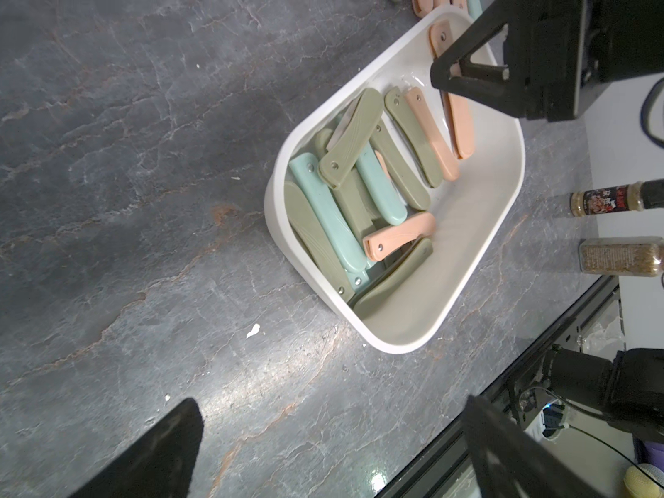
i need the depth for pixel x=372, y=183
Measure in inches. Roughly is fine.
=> 9 inches.
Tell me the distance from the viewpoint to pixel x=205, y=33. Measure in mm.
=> 191 millimetres.
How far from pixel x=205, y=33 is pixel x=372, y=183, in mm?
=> 153 millimetres.
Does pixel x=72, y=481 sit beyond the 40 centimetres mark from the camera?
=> No.
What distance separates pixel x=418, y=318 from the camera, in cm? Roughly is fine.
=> 22 centimetres.
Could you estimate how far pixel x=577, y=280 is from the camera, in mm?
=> 475 millimetres.
